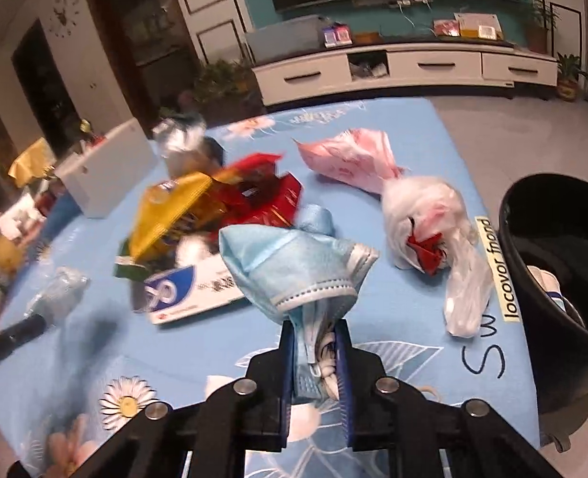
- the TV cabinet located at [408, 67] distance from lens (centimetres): 145.3
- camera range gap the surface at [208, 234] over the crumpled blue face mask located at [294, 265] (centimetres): 18.3
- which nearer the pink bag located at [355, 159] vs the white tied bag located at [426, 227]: white tied bag
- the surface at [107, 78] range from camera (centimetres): 209.4
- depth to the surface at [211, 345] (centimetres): 21.5
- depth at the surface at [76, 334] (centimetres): 27.0
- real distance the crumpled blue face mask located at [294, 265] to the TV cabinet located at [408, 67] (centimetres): 182.9
